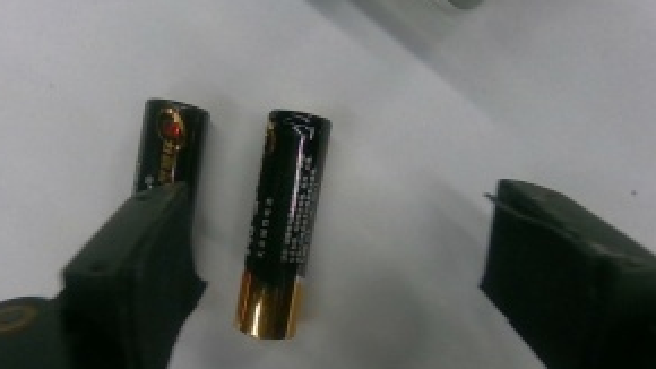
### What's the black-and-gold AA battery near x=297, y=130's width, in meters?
Roughly 0.013 meters.

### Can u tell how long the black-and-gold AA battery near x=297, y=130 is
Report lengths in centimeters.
around 4.9 centimeters

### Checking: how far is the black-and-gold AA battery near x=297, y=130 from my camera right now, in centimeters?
10.1 centimeters, roughly.

